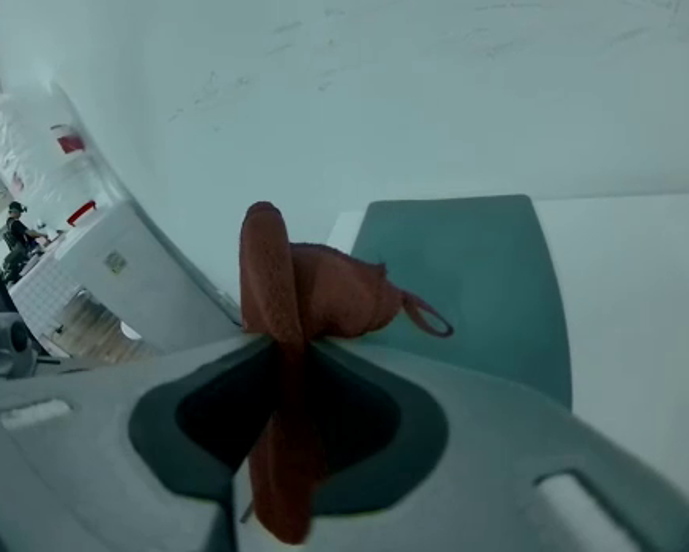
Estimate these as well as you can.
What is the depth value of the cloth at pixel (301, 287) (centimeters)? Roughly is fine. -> 11 cm
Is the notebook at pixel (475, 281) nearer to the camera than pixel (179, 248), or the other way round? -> The notebook at pixel (475, 281)
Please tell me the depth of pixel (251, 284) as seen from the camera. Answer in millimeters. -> 111 mm
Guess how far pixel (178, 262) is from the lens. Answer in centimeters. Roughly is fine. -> 75 cm
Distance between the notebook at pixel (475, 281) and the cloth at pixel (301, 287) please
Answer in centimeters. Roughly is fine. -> 13 cm
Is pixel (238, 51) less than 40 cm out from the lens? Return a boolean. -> True
